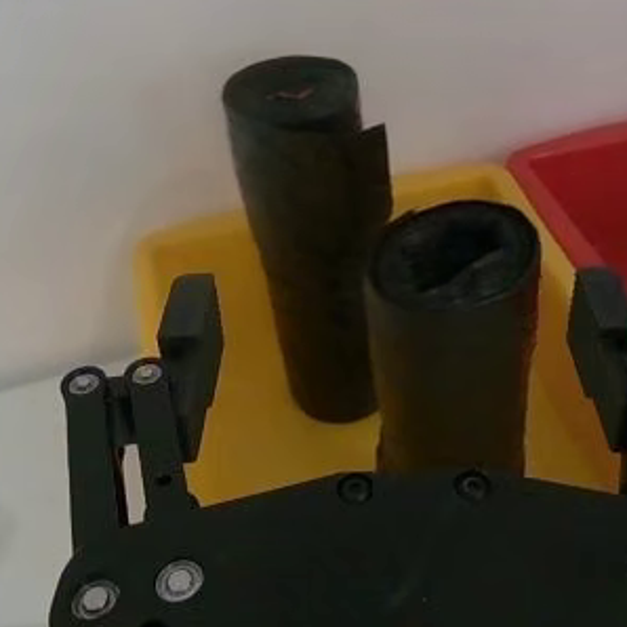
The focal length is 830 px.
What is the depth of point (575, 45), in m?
0.400
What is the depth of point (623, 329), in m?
0.158
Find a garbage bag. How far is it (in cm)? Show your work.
Position in the image: (455, 337)
Edges: (368, 336), (534, 339)
Size in pixels = √((534 - 368)² + (339 - 336)²) = 166 px
Real size ≈ 4.5 cm
Depth = focal length · real size / size in pixels = 830 · 4.5 / 166 = 22.5 cm
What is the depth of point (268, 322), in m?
0.379
